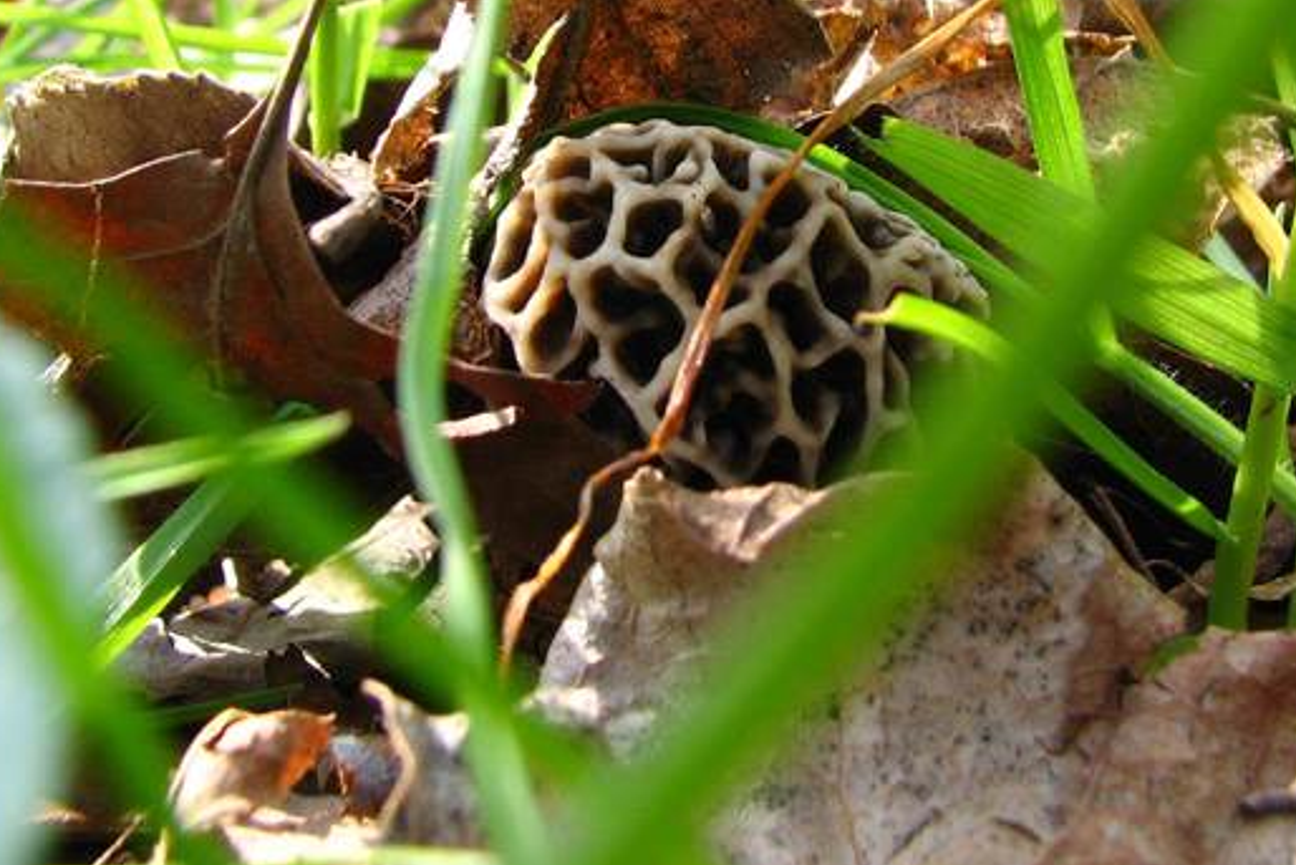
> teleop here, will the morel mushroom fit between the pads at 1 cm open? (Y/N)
N
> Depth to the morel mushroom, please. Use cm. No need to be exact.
14
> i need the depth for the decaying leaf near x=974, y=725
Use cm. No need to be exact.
13
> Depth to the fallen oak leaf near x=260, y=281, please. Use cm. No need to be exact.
14
